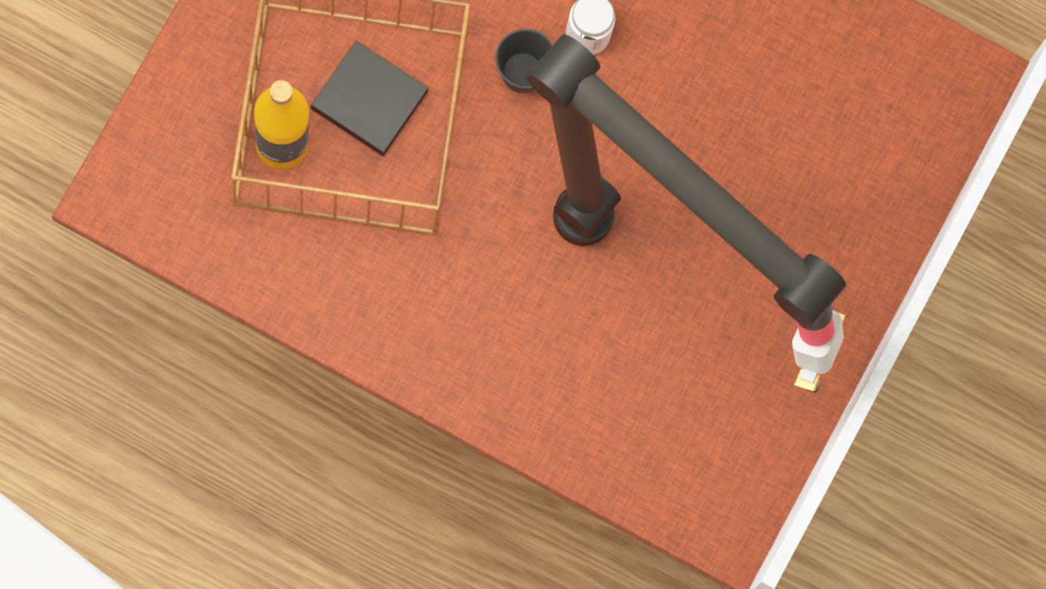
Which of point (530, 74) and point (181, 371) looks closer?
point (530, 74)

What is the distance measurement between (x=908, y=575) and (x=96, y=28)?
162.0 centimetres

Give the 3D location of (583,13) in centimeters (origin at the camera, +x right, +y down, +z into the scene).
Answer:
(8.7, -40.0, 545.5)

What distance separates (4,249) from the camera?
627.6cm

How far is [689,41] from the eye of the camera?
18.273 ft

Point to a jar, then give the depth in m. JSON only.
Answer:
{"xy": [592, 24], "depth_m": 5.453}

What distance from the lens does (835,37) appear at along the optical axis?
5.583 m

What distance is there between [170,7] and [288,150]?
105.5cm

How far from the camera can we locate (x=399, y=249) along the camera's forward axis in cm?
548.3

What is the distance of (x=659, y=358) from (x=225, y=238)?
64.4 cm

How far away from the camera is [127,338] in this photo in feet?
20.532

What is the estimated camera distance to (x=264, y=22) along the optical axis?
5.531 meters

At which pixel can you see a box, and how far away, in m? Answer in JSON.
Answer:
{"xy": [369, 98], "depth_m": 5.497}

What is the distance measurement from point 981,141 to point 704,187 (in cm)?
74.4

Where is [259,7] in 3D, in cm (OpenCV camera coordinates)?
(-37.0, -40.4, 537.8)

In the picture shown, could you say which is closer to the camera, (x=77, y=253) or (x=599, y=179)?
(x=599, y=179)

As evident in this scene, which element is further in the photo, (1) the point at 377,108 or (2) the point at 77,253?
(2) the point at 77,253

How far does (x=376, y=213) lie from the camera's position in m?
5.492

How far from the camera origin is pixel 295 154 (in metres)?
5.430
